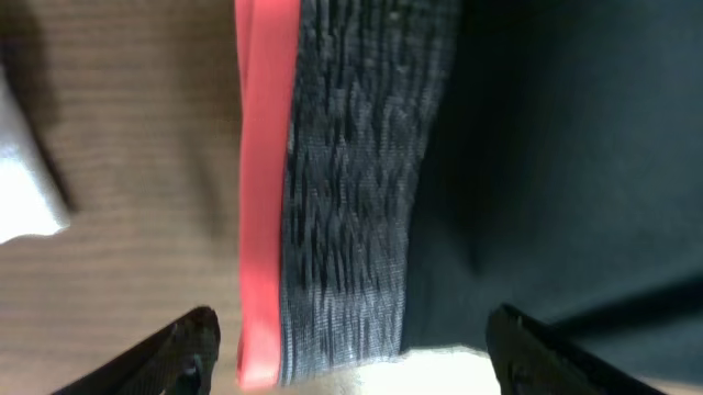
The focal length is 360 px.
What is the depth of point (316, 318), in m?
0.118
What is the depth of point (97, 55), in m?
0.098
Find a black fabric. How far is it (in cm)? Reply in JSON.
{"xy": [375, 44], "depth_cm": 9.1}
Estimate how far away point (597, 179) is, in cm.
10.6
